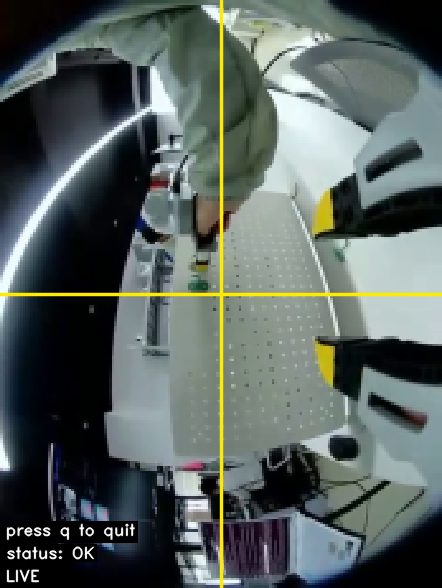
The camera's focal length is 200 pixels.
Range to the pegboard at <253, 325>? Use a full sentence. From the viewpoint of this photo, the pegboard at <253, 325> is 0.381 m away.
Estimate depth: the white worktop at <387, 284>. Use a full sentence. The estimated depth of the white worktop at <387, 284> from the camera is 0.249 m.
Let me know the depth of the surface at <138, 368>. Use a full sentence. In camera coordinates, the surface at <138, 368> has a depth of 2.549 m.
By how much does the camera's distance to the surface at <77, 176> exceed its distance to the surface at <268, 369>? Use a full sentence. Along the depth axis, the surface at <77, 176> lies beyond the surface at <268, 369> by 1.450 m.
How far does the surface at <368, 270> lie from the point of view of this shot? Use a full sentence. The distance between the lens and the surface at <368, 270> is 0.296 m.
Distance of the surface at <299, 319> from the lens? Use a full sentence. Looking through the camera, the surface at <299, 319> is about 0.395 m away.
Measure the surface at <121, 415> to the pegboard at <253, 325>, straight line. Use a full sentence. Between the surface at <121, 415> and the pegboard at <253, 325>, the distance is 2.817 m.
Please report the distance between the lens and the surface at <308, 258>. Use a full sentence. The range from the camera to the surface at <308, 258> is 0.476 m.
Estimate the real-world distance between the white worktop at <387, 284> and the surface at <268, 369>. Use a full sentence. The white worktop at <387, 284> and the surface at <268, 369> are 0.270 m apart.
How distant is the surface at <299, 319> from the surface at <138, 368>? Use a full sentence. As the crow flies, the surface at <138, 368> to the surface at <299, 319> is 2.818 m.
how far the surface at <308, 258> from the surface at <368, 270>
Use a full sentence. The distance from the surface at <308, 258> to the surface at <368, 270> is 0.194 m.
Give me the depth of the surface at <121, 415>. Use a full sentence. The depth of the surface at <121, 415> is 2.037 m.
